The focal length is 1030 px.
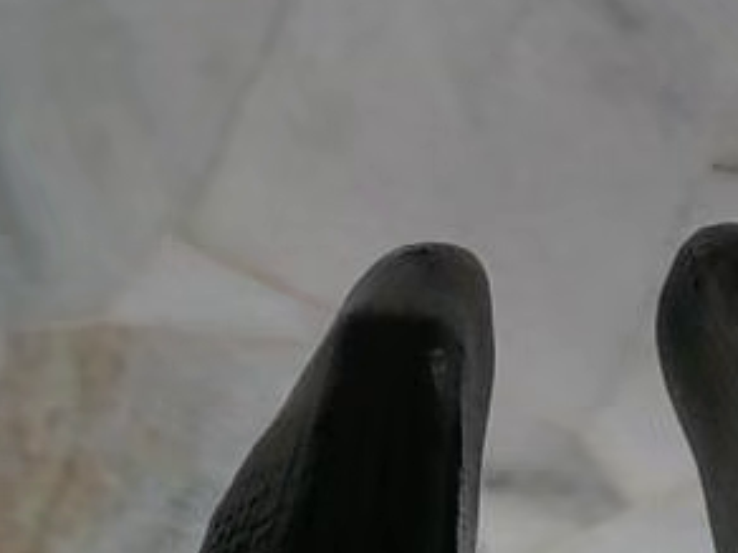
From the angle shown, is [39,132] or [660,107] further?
[39,132]

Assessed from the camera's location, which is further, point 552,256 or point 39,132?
point 39,132

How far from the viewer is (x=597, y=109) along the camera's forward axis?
0.684 metres

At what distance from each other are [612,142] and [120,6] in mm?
416

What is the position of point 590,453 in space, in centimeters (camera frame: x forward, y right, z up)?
(69.2, 15.1, -12.1)

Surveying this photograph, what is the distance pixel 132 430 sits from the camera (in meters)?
0.822

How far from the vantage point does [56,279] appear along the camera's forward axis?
2.793 ft

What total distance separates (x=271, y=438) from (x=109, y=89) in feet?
2.645

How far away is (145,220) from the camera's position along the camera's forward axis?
0.821 metres

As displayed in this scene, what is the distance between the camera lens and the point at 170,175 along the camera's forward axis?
31.98 inches

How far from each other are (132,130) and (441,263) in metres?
0.764

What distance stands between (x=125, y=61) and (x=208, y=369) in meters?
0.255

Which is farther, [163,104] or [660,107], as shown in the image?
[163,104]

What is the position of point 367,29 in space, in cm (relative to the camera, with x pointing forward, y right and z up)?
(74.3, 0.0, 18.0)

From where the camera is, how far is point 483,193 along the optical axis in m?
0.711

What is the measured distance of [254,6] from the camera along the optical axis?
78.4cm

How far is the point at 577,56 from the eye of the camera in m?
0.688

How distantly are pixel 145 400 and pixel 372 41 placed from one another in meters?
0.324

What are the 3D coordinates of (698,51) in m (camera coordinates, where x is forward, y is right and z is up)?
(0.661, 0.222, 0.151)

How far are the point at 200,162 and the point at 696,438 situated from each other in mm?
736

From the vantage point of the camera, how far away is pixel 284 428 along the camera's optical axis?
74 mm
